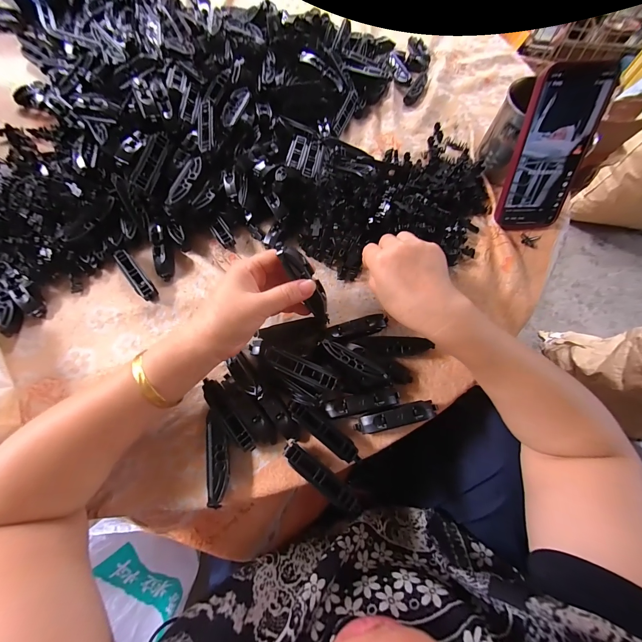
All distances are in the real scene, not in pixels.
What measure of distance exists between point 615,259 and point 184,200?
4.595 feet

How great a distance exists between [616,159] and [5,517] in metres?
0.968

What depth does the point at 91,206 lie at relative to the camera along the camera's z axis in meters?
0.325

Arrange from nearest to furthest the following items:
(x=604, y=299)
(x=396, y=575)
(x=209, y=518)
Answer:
1. (x=396, y=575)
2. (x=209, y=518)
3. (x=604, y=299)

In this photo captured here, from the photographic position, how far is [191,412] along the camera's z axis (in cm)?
28.3

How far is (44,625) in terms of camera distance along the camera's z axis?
0.163m

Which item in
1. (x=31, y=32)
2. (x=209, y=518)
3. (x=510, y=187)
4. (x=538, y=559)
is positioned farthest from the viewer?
(x=31, y=32)

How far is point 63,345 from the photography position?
0.306m

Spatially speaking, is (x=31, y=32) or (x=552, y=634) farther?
(x=31, y=32)

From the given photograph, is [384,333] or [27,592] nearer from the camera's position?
[27,592]

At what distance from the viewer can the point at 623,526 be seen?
0.215 metres

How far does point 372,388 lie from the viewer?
273 millimetres

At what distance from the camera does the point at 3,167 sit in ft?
1.272

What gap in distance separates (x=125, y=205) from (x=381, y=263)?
313 millimetres

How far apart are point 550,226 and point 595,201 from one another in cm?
98.9

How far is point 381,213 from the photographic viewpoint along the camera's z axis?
0.337 meters

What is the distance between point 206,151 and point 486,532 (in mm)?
545

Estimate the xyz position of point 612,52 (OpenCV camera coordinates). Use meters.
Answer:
(1.267, -1.165, 1.218)

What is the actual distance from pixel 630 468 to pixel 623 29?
6.486 ft

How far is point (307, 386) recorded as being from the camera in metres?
0.265

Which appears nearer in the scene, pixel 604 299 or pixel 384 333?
pixel 384 333

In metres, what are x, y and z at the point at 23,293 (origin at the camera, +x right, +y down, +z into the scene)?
(-0.329, -0.030, 0.310)

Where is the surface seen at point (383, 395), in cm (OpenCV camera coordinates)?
(6.1, 7.3, 27.5)
